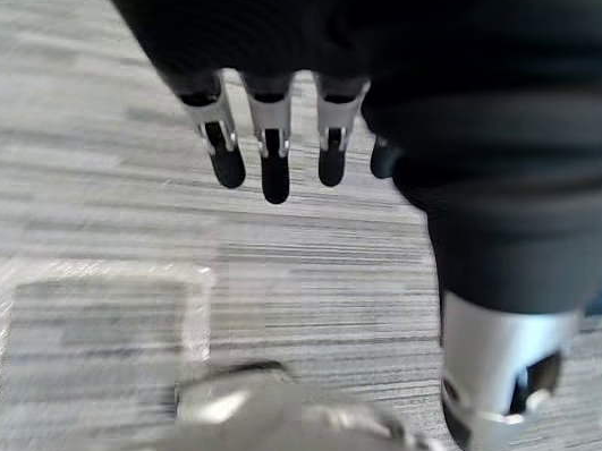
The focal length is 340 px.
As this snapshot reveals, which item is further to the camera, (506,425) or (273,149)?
(273,149)

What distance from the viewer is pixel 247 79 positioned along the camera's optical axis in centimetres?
11.7

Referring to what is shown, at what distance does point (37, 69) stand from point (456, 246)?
0.765m

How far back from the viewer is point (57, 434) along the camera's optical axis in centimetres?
44.2

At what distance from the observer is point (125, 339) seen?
0.506m

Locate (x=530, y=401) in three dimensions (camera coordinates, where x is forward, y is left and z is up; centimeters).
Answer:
(7.2, -5.1, -3.9)

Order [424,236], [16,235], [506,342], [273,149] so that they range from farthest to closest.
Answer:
[424,236] > [16,235] > [273,149] > [506,342]

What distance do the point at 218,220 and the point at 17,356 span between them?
33.6 centimetres

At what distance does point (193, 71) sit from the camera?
0.092 metres

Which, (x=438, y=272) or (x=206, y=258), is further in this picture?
(x=206, y=258)

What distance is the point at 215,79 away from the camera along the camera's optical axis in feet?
0.343

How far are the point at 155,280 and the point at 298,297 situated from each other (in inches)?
9.34

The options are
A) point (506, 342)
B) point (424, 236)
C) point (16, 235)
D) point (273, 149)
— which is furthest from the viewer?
point (424, 236)

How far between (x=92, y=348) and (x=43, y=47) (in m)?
0.520

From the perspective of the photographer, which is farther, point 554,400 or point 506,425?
point 554,400

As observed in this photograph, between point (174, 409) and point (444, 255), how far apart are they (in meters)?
0.544

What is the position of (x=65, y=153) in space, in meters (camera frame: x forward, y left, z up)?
(0.573, 0.380, 0.115)

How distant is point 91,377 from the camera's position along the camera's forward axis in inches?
18.78

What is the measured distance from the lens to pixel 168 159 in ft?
2.037

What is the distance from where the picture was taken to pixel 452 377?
78mm

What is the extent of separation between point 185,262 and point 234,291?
0.094m

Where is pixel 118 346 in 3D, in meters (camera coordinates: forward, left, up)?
(0.500, 0.268, -0.178)

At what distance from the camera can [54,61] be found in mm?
619
